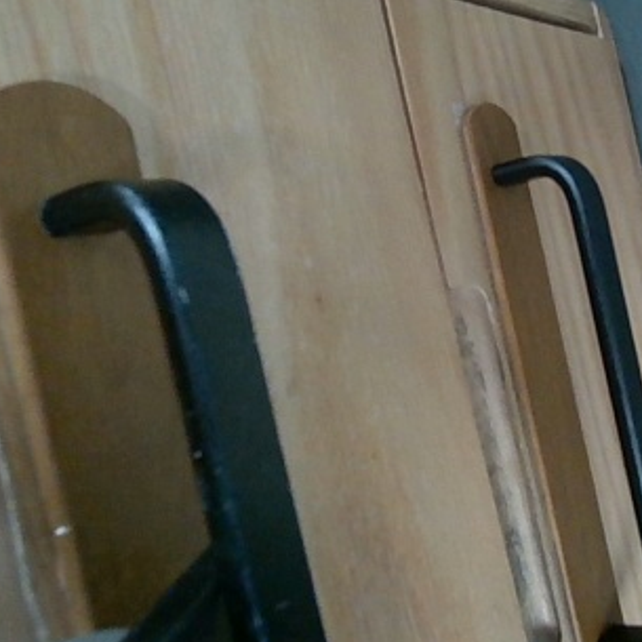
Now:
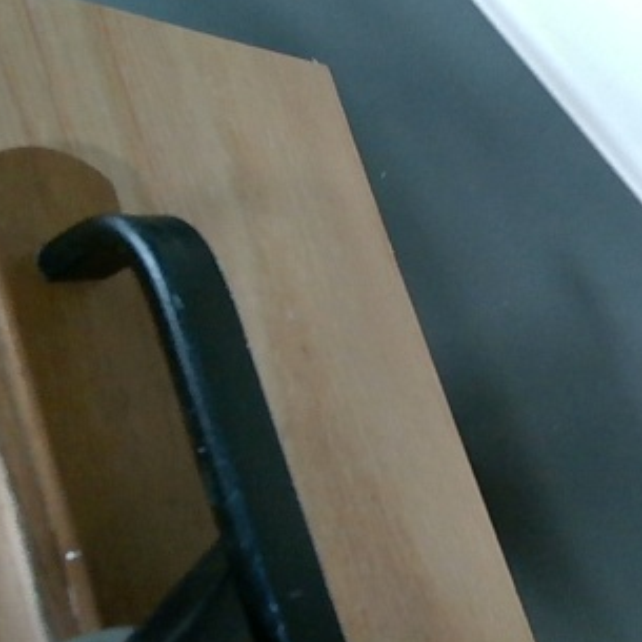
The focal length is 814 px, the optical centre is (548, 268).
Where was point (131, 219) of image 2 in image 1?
moved
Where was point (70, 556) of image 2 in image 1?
moved
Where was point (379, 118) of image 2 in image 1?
out of view
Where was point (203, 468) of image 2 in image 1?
on the gripper
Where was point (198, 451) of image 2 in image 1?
on the gripper
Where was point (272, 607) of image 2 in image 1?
on the gripper
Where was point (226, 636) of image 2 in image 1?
on the gripper
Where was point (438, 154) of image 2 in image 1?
out of view
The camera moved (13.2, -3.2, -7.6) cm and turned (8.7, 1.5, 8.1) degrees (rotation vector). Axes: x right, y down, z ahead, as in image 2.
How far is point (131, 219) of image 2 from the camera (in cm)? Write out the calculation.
Same point in image 1: it moved, so can't triangulate
Depth ≈ 14.1 cm
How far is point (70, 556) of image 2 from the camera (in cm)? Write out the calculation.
Same point in image 1: it moved, so can't triangulate
Depth ≈ 14.5 cm
